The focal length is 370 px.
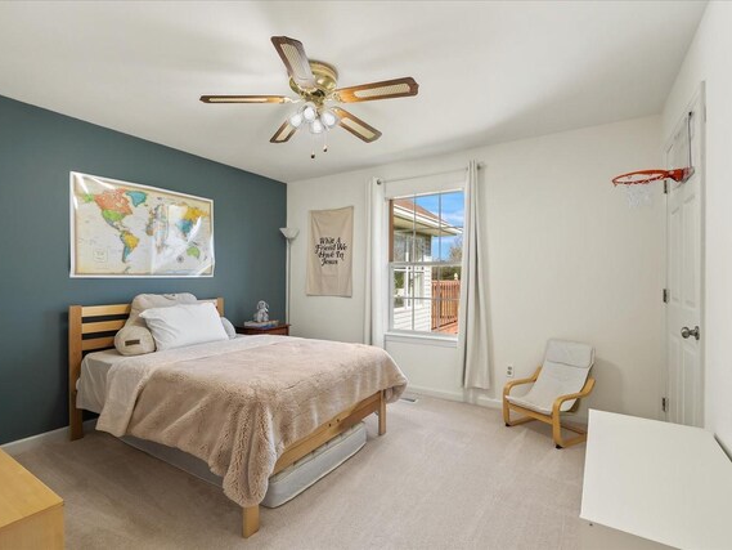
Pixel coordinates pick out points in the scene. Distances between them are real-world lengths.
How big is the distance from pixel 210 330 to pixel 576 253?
3379 millimetres

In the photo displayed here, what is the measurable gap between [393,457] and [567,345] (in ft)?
6.04

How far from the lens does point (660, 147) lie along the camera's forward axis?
2.99 m

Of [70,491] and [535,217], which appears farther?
[535,217]

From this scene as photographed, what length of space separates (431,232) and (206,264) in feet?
8.38

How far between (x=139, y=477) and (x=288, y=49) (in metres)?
2.65

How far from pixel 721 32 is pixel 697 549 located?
1.94 m

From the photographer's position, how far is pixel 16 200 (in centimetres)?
261

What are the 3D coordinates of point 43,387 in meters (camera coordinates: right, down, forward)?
(-2.52, 0.87, 2.75)

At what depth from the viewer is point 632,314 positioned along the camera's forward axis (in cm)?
312

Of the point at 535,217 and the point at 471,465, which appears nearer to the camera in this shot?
the point at 471,465

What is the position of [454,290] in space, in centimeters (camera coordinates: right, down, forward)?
(98, 17, 413)

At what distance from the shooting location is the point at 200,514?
6.44 ft

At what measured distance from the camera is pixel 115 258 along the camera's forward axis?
3.17 metres

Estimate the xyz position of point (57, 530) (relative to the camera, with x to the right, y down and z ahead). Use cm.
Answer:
(-114, 94, 130)

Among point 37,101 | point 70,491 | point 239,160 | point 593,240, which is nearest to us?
point 70,491

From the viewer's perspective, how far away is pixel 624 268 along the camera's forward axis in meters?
3.15

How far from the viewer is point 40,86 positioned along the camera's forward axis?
243 centimetres

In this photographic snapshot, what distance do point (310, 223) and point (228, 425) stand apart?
337 centimetres

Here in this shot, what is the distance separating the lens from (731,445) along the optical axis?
1.42 meters

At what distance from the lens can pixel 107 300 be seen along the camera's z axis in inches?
124

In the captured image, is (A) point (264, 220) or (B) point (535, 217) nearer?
(B) point (535, 217)

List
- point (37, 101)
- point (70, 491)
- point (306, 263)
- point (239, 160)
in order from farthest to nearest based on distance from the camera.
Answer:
point (306, 263)
point (239, 160)
point (37, 101)
point (70, 491)
